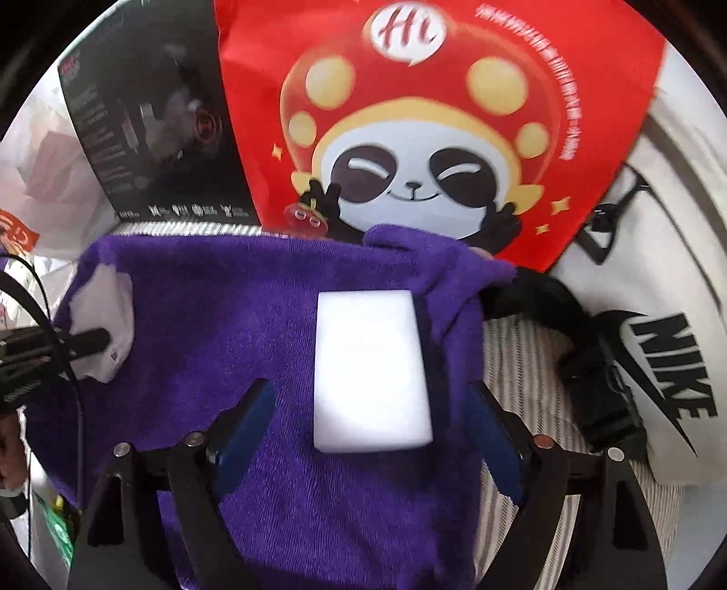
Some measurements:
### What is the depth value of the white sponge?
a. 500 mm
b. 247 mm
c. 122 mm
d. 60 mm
c

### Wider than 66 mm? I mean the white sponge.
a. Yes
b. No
b

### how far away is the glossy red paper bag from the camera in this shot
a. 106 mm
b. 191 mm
a

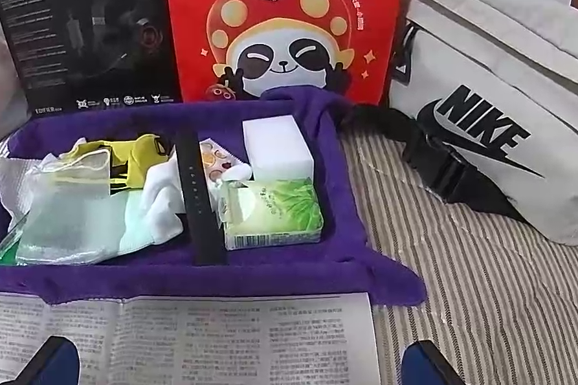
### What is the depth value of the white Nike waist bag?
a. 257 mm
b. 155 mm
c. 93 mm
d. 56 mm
a

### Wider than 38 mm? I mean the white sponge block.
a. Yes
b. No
a

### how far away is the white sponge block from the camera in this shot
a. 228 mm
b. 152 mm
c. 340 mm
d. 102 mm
c

